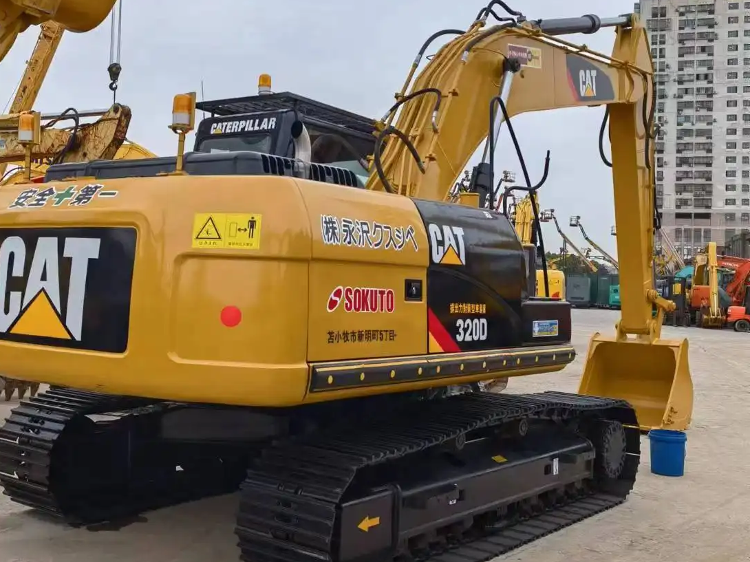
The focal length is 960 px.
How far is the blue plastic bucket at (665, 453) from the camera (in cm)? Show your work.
Endpoints: (666, 429), (666, 476)
True span: about 36.0 cm
Apparent span = 476 - 429 = 47 px
Distance from the camera = focal length * true span / apparent span = 960 * 36.0 / 47 = 735.3 cm
